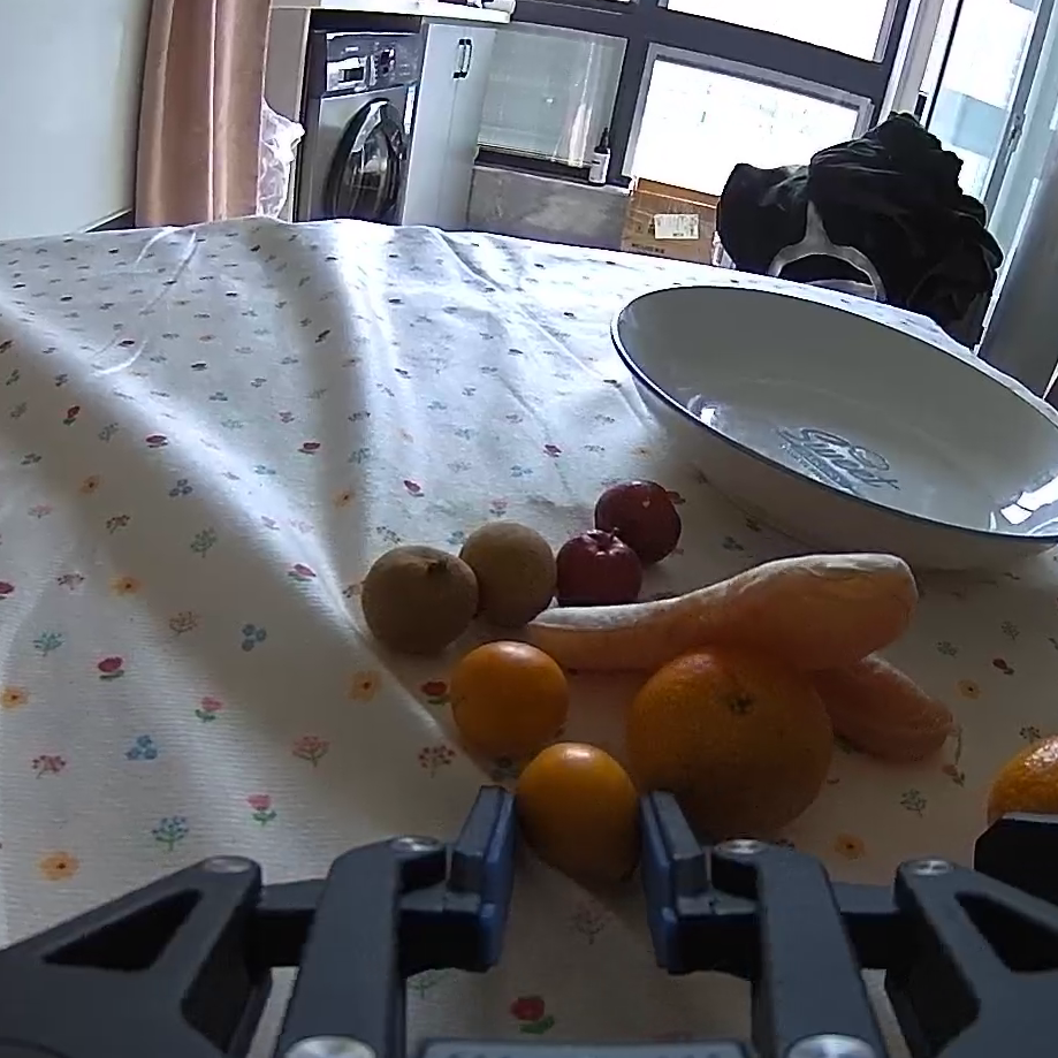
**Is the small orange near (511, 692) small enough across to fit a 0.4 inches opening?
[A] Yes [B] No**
B

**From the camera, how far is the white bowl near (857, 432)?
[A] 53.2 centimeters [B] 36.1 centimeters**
B

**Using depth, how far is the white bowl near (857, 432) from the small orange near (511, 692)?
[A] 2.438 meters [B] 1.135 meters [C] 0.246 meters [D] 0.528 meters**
C

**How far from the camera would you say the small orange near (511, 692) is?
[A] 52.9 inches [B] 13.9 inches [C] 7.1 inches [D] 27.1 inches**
C

